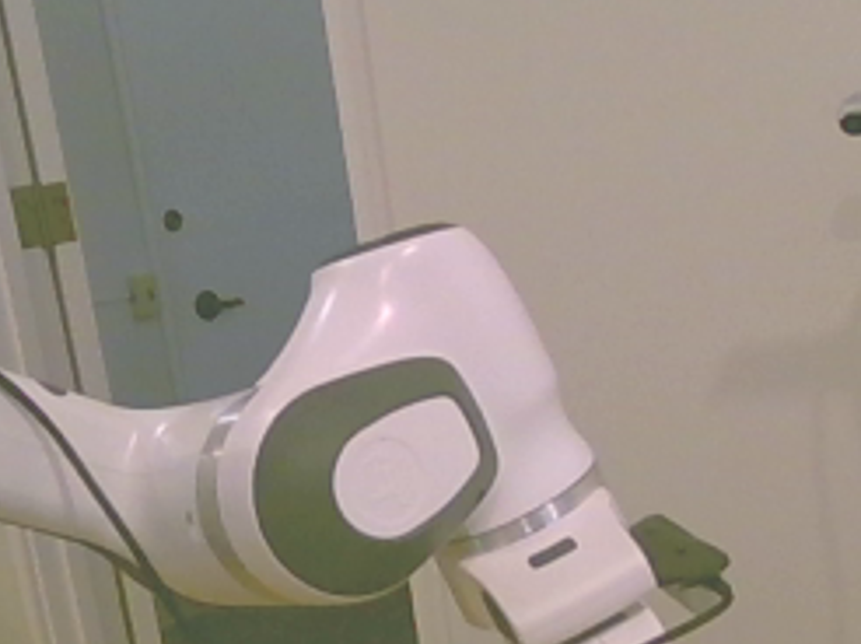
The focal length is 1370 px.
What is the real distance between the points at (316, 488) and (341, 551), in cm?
2.6
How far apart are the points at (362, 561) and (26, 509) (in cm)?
15.3
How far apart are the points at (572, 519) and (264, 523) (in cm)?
14.4
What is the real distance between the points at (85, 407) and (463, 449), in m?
0.17
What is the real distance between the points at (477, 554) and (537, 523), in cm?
3.0
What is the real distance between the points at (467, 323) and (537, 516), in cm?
8.8
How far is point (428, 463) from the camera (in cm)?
54.2
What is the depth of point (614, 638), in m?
0.57
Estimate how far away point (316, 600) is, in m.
0.55
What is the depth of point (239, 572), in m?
0.56
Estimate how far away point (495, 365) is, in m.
0.58
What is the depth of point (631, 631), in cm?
56.6
